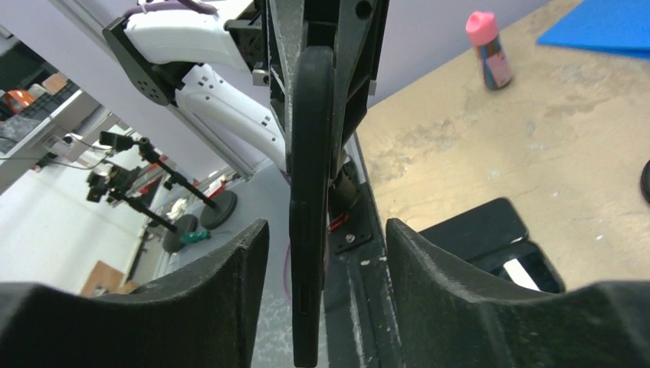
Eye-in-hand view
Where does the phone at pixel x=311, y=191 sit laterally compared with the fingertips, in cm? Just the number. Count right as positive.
-0.5

